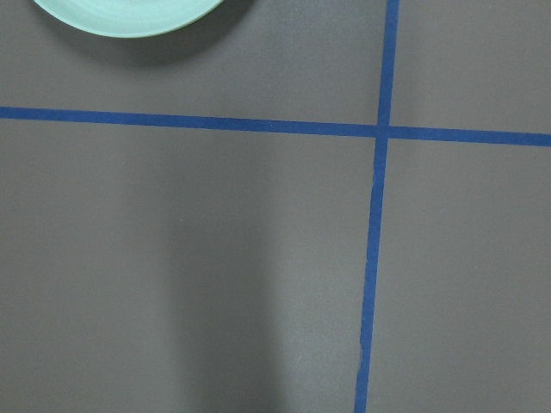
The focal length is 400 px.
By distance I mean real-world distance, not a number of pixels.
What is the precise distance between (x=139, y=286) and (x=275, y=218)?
13.8 cm

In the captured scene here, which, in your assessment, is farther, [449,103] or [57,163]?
[57,163]

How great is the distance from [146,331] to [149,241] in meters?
0.083

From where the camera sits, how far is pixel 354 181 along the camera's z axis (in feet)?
1.112

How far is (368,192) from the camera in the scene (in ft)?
1.112

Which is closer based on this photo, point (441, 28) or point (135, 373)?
point (441, 28)

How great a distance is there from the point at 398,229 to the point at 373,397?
152 millimetres

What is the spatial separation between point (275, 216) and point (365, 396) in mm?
179

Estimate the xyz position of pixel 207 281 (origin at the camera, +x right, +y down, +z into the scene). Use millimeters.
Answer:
(-61, 68, 353)

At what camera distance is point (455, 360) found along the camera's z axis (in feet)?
1.132

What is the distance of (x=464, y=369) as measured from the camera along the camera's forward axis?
34.5 cm

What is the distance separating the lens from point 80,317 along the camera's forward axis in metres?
0.362

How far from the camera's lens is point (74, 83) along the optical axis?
0.347 m

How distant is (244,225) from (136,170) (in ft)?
0.349

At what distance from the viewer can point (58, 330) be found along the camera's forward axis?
36.4 centimetres

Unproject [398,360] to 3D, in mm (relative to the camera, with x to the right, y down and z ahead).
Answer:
(107, 137, 348)

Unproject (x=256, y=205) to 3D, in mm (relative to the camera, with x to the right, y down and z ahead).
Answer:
(-16, 0, 345)

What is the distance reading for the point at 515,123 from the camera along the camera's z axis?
328 millimetres

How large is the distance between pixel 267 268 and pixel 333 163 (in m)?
0.108

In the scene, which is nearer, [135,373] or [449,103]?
[449,103]

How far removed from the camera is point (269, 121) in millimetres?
339
